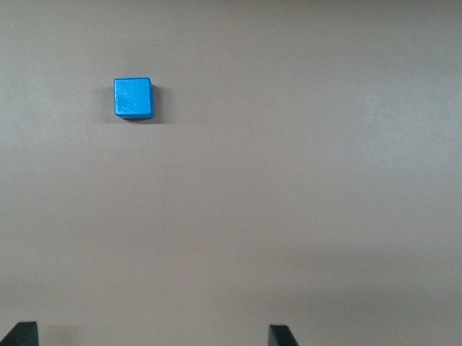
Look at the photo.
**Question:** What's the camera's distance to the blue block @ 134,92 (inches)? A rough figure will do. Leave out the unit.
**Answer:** 20

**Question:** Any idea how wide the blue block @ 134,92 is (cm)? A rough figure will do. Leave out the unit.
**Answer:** 5

